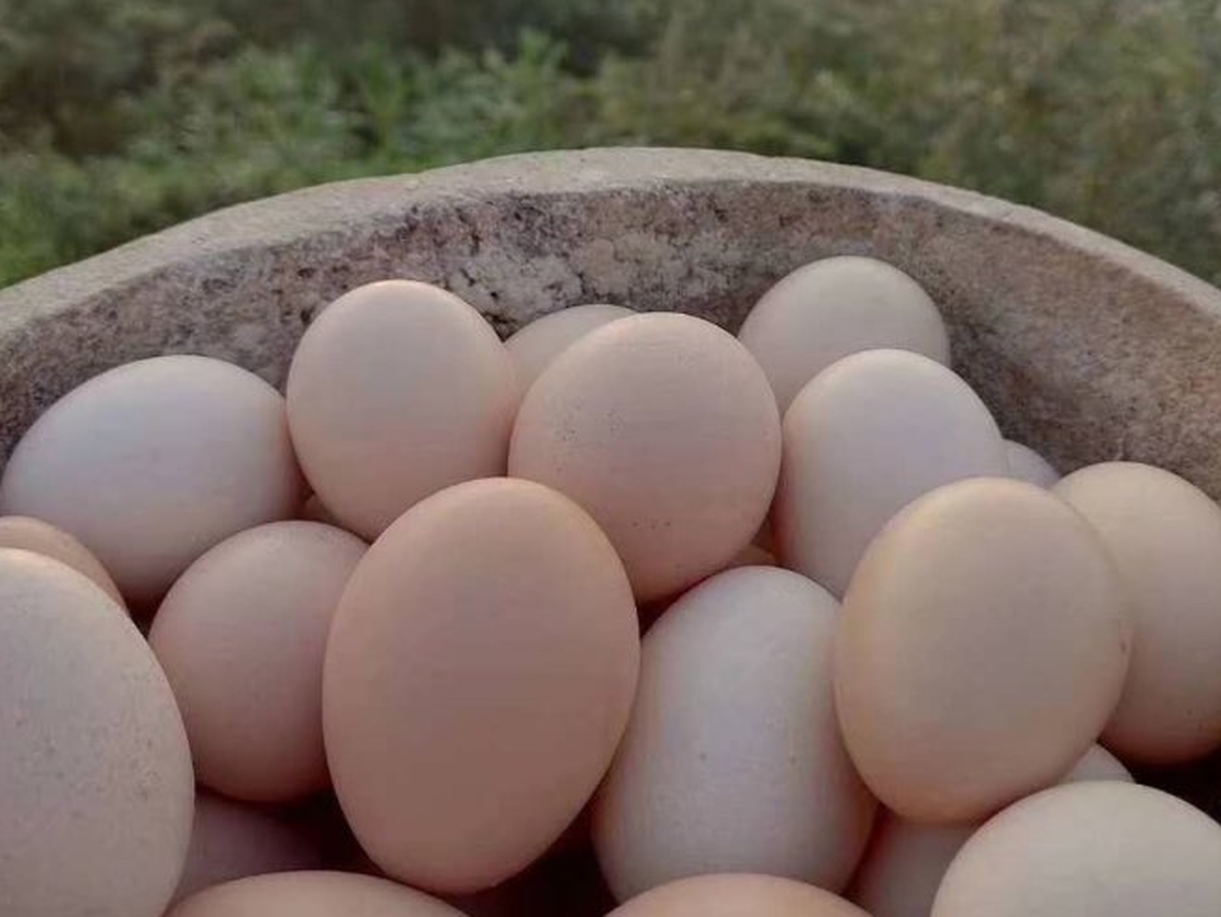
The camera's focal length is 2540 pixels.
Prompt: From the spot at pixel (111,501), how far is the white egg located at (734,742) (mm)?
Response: 101 mm

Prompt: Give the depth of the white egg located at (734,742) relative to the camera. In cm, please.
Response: 36.6 cm

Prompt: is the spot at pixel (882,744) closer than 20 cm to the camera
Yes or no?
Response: no

